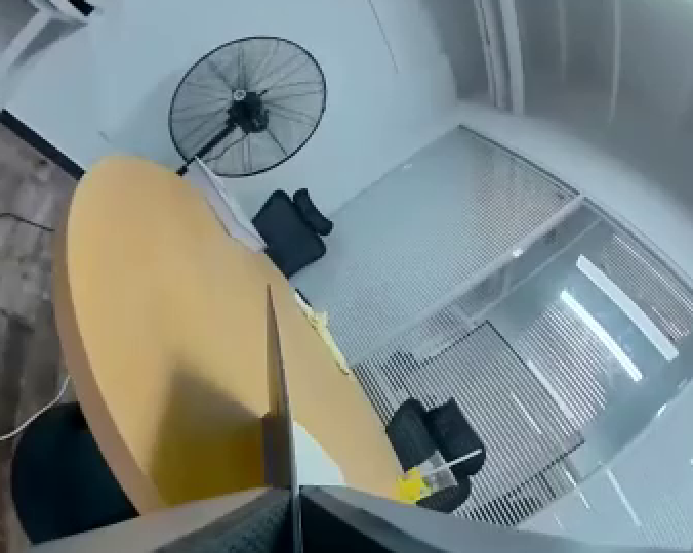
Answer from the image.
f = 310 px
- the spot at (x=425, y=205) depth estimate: 2.02 metres
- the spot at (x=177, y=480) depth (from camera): 0.13 metres
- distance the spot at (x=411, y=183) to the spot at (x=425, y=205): 0.26 metres
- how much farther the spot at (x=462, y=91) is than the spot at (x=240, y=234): 1.67 metres
